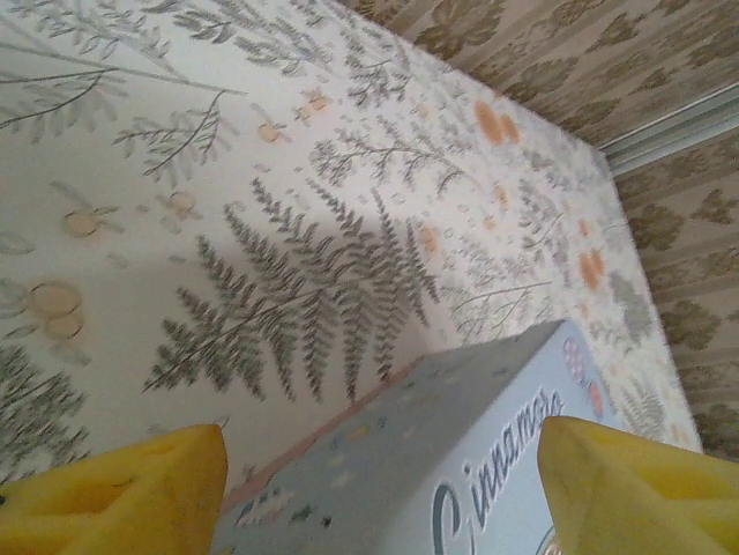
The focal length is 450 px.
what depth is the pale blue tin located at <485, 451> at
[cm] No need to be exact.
About 12 cm from the camera.
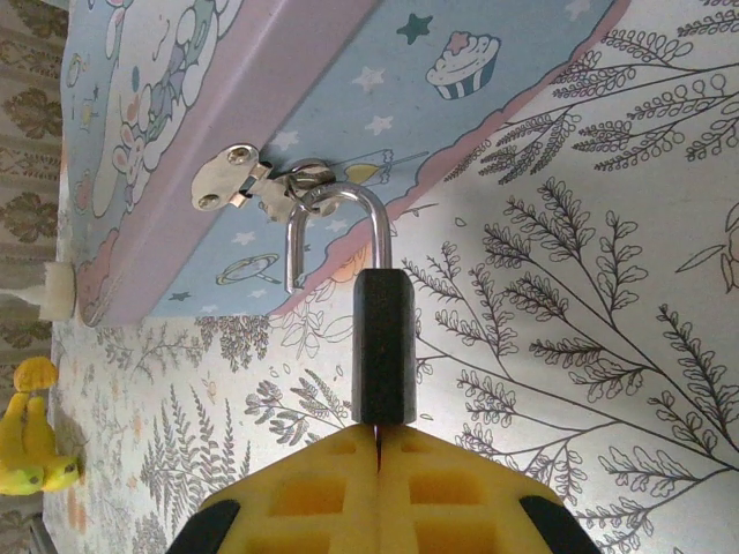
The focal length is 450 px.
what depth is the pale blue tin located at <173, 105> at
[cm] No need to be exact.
About 10 cm from the camera.
